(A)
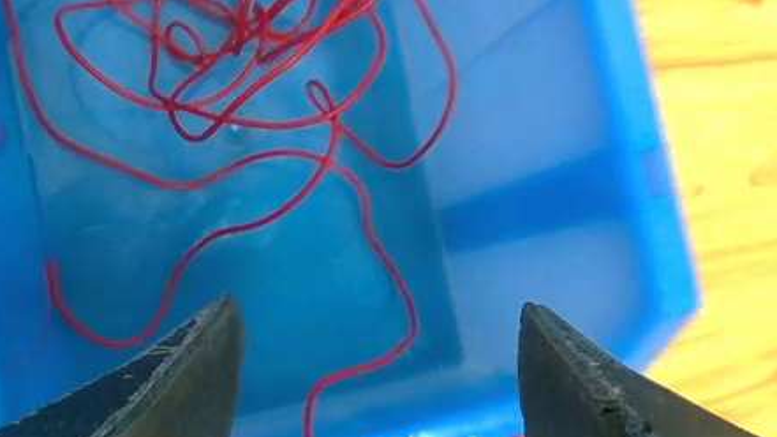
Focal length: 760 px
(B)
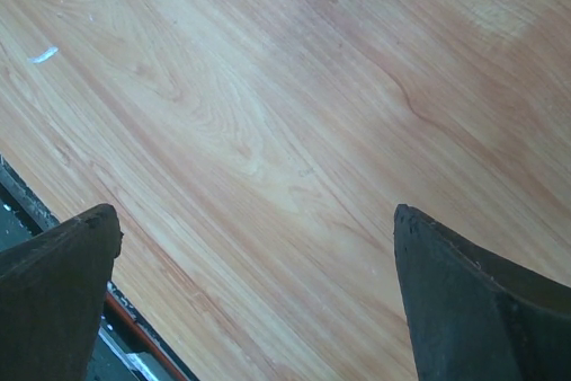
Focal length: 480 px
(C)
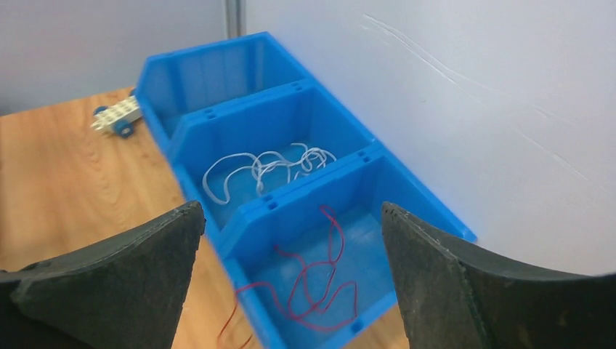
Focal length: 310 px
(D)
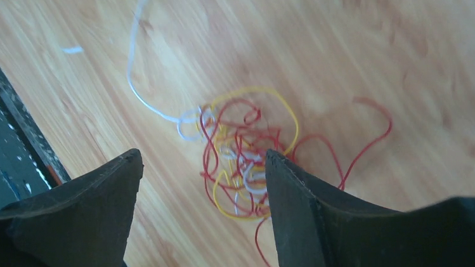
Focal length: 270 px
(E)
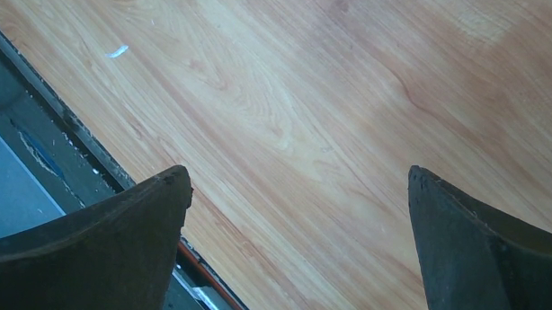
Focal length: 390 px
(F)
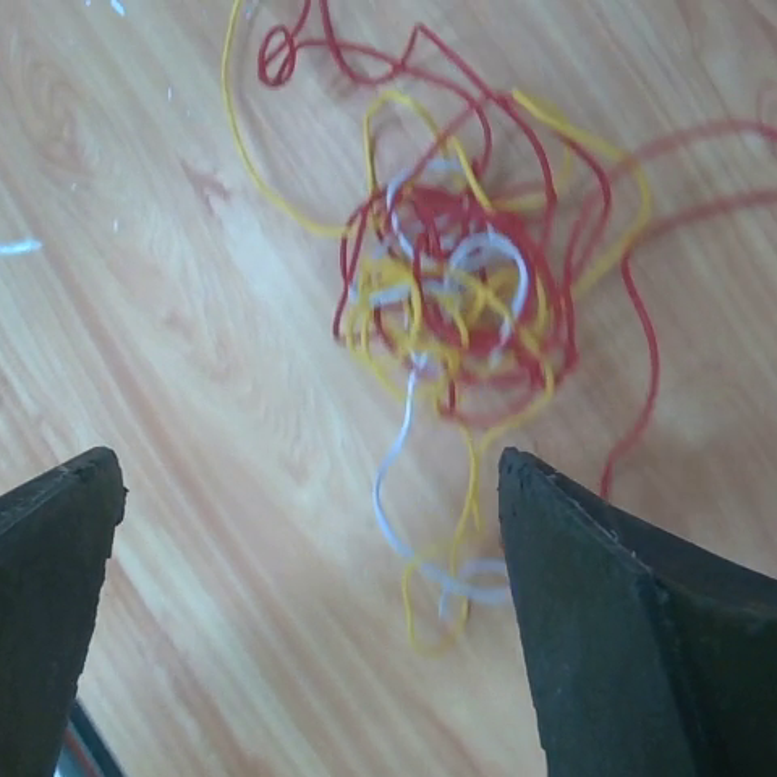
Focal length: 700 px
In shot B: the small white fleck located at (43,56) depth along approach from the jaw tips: 16.6 cm
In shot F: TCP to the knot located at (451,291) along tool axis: 8.8 cm
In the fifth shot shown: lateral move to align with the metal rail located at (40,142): left 29.7 cm
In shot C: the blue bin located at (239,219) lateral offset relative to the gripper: left 6.2 cm
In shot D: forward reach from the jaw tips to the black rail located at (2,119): 15.5 cm
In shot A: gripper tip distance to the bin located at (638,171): 6.6 cm
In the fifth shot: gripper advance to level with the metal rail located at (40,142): 18.1 cm
